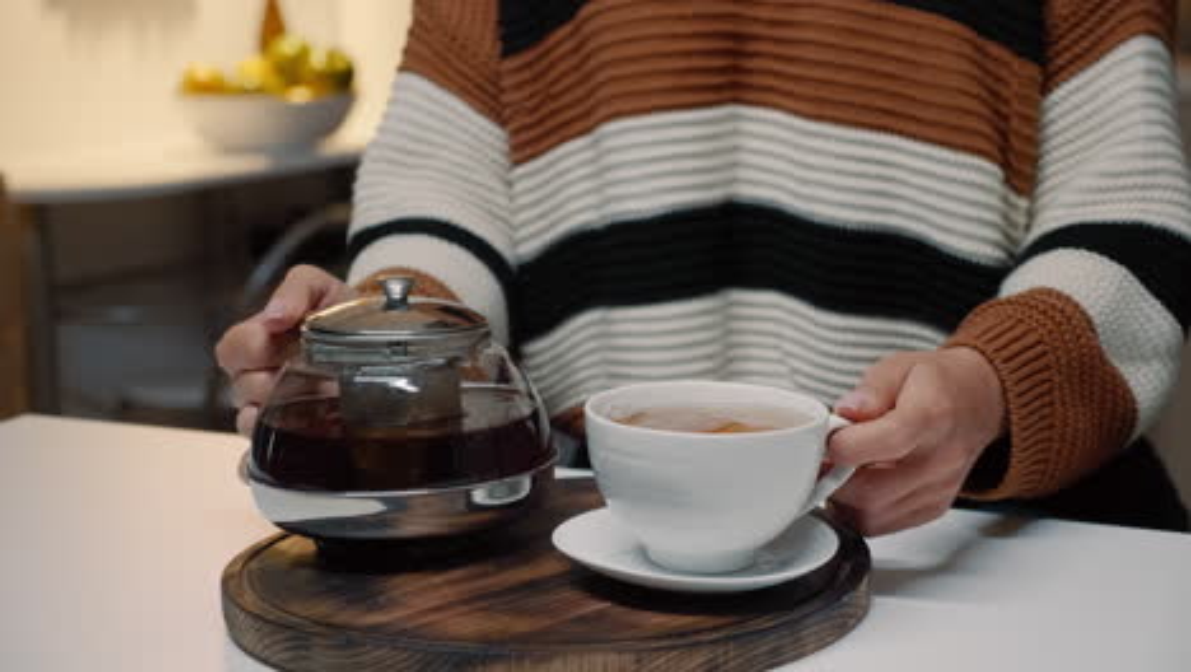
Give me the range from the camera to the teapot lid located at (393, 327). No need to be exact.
Approximately 1.2 m.
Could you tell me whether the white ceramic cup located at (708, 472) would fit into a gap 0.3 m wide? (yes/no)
Yes.
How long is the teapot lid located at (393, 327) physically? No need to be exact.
Approximately 0.1 m.
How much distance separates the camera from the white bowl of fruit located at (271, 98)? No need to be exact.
Approximately 3.5 m.
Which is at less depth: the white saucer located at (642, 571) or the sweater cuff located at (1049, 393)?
The white saucer.
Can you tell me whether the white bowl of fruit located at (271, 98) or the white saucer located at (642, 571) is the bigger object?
The white bowl of fruit.
